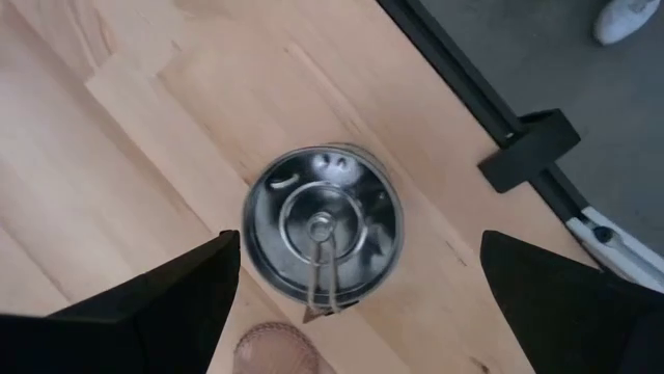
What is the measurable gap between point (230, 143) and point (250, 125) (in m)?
0.021

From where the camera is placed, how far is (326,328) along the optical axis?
0.262 meters

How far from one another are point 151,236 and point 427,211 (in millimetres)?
214

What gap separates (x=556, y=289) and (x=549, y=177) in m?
0.182

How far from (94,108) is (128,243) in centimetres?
10.8

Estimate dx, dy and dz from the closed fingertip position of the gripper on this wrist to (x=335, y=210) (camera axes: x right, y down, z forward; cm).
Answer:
(-1.0, -1.0, 4.9)

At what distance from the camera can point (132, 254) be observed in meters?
0.269

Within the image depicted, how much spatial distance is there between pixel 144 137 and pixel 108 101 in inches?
1.52

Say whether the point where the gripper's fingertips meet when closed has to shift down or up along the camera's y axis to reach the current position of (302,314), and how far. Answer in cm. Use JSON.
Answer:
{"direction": "down", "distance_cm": 7.8}

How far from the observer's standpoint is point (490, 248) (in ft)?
0.339

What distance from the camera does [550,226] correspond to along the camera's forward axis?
0.764ft

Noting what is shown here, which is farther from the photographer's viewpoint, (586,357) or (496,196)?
(496,196)

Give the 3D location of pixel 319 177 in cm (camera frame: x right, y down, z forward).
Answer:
(-0.7, -0.6, 15.6)

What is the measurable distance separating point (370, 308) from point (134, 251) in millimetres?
194

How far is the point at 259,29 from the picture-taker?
23.5 centimetres

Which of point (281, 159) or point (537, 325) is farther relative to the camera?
point (281, 159)

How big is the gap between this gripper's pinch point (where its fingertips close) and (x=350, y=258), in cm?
5.3

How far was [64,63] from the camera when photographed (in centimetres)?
25.2

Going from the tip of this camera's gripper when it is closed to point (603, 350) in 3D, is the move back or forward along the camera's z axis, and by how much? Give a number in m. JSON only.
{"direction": "back", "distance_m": 0.045}

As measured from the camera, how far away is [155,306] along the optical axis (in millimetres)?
63

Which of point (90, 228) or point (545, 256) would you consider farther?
point (90, 228)

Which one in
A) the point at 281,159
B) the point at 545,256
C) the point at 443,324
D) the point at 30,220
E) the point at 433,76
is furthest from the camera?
the point at 30,220

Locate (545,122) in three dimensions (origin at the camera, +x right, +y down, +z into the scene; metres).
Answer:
(0.138, -0.045, 0.219)

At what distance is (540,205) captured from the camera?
0.231m

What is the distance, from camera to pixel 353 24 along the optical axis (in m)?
0.229

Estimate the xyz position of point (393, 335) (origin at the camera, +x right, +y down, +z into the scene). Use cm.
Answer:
(4.5, 11.1, 25.7)

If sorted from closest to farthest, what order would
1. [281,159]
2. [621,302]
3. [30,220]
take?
[621,302], [281,159], [30,220]
